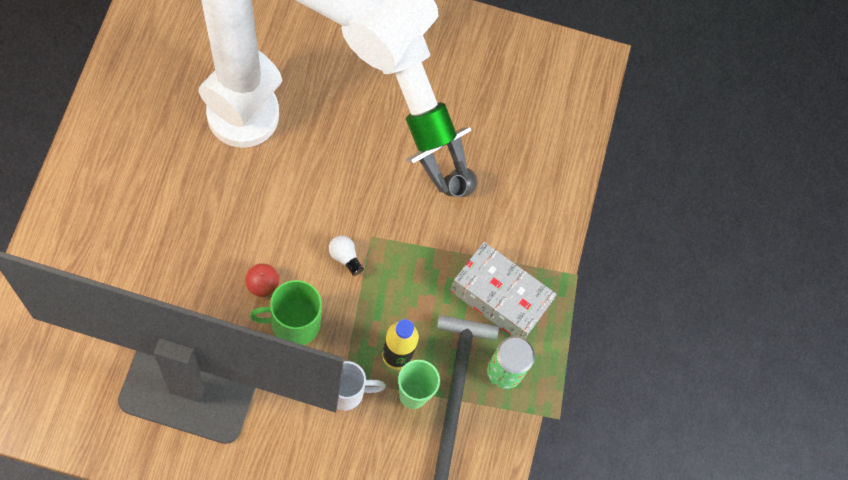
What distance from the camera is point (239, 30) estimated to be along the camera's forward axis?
6.609 feet

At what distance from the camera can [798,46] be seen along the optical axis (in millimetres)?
3562

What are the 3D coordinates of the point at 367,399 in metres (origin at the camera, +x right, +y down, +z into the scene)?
(-0.100, 0.283, 2.202)

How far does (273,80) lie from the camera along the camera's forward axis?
223.8 centimetres

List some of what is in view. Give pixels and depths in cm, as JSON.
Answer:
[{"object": "hammer", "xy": [457, 383], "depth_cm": 220.2}, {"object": "cup", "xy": [417, 383], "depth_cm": 221.7}]

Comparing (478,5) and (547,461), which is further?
(547,461)

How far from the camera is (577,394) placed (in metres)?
3.140

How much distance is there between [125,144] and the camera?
232.6 cm

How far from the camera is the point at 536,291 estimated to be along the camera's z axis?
7.328 ft

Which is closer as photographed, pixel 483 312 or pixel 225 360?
pixel 225 360

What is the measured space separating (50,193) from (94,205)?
84mm

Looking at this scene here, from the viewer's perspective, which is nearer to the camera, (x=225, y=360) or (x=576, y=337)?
(x=225, y=360)

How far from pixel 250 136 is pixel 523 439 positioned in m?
0.751

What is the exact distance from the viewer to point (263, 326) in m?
2.230

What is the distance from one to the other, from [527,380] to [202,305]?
1.973ft

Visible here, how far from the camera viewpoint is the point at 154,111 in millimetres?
2355

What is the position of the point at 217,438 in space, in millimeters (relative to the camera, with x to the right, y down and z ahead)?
(-357, 343, 2143)

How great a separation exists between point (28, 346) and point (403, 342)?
2.179 ft
